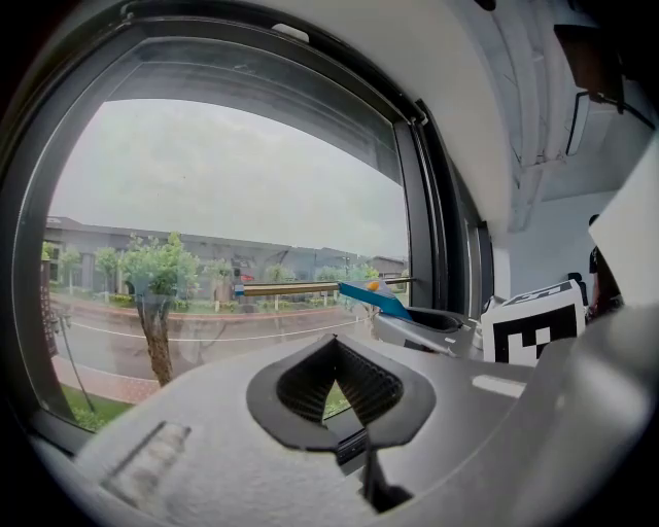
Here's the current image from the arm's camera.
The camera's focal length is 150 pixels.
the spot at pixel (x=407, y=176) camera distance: 361 millimetres
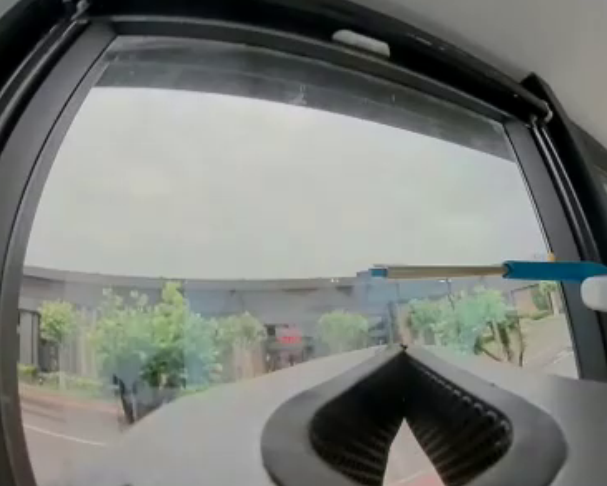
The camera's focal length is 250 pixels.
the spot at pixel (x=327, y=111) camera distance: 337 millimetres
